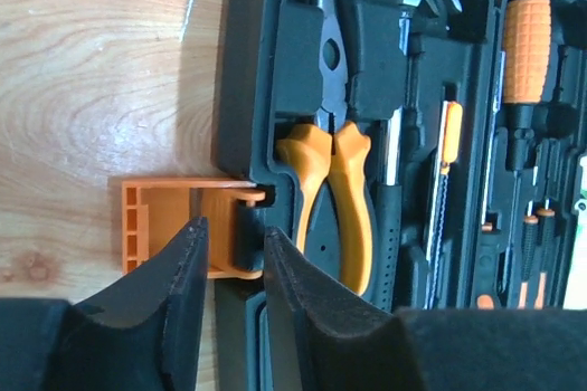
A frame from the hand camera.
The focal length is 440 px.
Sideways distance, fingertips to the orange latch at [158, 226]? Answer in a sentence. I need to move sideways to line up with the orange latch at [158, 226], and the move is 1.1 in left.
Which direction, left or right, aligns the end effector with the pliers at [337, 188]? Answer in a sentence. Horizontally, the pliers at [337, 188] are offset from the gripper to the right.
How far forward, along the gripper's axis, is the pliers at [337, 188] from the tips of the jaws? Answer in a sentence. Looking down the gripper's axis, the fingertips are behind the pliers at [337, 188] by 1.4 in.
